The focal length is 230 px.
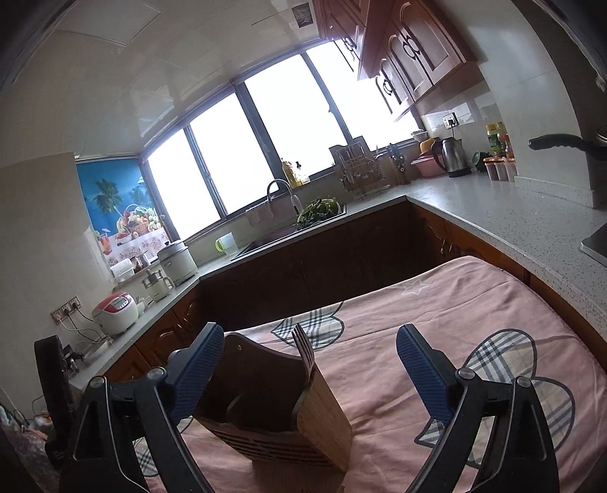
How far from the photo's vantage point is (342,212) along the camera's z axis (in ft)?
4.340

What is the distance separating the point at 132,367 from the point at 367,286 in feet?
4.500

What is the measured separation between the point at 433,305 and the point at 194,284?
1475mm

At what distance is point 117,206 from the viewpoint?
1.575m

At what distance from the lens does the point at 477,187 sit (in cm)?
73.0

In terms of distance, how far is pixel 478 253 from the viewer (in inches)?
19.96

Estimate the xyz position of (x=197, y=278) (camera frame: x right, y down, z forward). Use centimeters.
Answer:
(-78.8, 13.0, 152.6)

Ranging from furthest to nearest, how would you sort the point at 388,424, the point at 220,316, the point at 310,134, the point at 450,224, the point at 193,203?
the point at 193,203 → the point at 310,134 → the point at 220,316 → the point at 450,224 → the point at 388,424

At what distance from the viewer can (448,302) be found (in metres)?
0.366

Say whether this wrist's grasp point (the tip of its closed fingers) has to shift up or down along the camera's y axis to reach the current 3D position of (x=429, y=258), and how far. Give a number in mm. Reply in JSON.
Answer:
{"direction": "up", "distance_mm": 44}

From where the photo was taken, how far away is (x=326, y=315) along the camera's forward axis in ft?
1.709

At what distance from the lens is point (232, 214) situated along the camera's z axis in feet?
6.800

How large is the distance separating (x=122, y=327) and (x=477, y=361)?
4.905ft

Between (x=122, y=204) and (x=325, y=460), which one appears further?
(x=122, y=204)

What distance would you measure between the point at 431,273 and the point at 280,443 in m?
0.453

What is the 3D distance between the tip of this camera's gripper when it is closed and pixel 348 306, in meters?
0.398

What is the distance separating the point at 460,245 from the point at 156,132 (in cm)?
272.5

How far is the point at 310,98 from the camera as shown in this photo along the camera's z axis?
1667mm

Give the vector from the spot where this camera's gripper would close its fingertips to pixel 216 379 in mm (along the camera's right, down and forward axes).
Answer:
(-110, 105, 107)

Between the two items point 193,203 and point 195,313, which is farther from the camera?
point 193,203

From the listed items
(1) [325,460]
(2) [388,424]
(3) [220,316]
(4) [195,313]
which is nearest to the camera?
(1) [325,460]

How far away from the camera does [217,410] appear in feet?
0.699

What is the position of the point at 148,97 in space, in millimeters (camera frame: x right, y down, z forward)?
(-1259, -1286, 1170)

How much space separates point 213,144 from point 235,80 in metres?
0.676

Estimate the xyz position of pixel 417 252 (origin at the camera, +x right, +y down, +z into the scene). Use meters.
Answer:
(0.613, -0.044, 1.222)

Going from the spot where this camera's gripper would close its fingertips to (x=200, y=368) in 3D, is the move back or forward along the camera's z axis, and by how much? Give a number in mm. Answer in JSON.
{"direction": "back", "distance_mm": 47}

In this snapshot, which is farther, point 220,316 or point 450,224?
point 220,316
